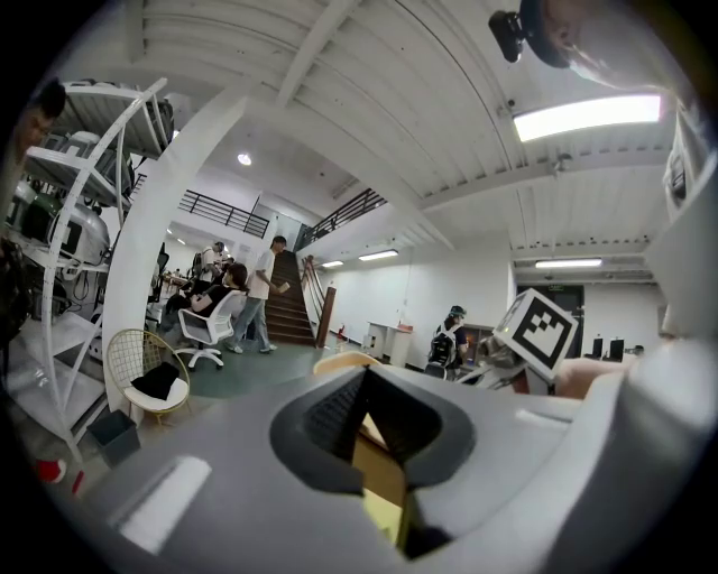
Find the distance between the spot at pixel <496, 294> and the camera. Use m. 2.19 m
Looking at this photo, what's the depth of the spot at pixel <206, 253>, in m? 2.51 m
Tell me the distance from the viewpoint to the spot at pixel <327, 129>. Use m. 1.29 m
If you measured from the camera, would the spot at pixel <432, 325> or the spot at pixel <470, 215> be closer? the spot at pixel <470, 215>
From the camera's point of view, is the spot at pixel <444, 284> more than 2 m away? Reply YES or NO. YES
